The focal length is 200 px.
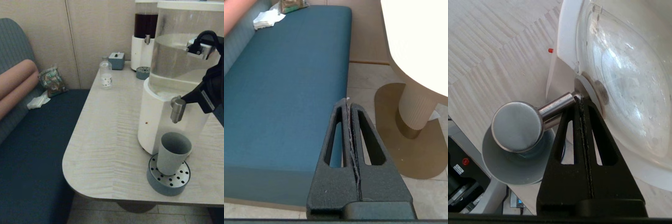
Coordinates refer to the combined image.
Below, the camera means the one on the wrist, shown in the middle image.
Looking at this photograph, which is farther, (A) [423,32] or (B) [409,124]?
(B) [409,124]

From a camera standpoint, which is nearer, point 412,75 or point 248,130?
point 412,75

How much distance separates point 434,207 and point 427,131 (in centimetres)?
41.8

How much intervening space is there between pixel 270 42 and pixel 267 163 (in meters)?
0.615

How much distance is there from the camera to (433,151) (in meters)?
1.106

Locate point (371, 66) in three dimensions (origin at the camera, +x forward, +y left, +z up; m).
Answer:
(1.594, -0.271, 0.353)

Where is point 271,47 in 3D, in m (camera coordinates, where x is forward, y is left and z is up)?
(0.884, 0.284, 0.282)

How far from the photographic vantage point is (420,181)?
1.003 metres

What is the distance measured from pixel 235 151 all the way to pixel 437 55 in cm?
52.7

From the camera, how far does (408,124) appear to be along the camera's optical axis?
1088 millimetres

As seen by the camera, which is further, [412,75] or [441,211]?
[441,211]

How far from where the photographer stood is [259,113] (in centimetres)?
61.3

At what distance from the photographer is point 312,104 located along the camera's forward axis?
644mm

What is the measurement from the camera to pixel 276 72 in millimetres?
757

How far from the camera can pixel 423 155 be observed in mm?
1086

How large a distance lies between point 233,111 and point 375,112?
0.864m

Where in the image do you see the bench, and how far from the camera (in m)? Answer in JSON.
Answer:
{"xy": [278, 93], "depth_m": 0.678}

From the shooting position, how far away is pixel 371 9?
1313mm
